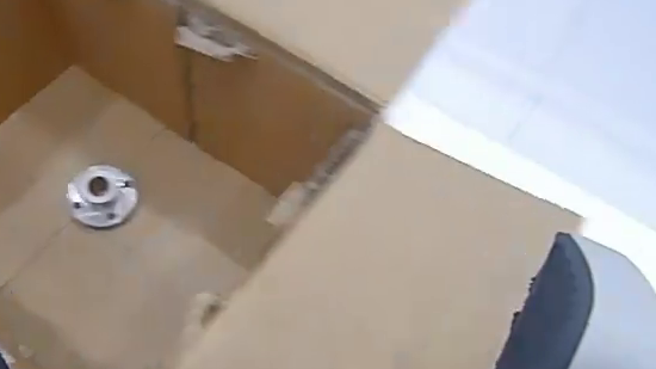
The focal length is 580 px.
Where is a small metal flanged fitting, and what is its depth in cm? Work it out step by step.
Location: (103, 197)
Edge pixels: (67, 197), (137, 197)
Apparent size = 137 - 67 = 70 px
Physical size: about 5.5 cm
Distance from the camera = focal length * physical size / apparent size = 580 * 5.5 / 70 = 45.6 cm
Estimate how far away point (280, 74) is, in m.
0.364
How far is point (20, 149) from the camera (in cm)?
48.8
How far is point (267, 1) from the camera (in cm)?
35.5
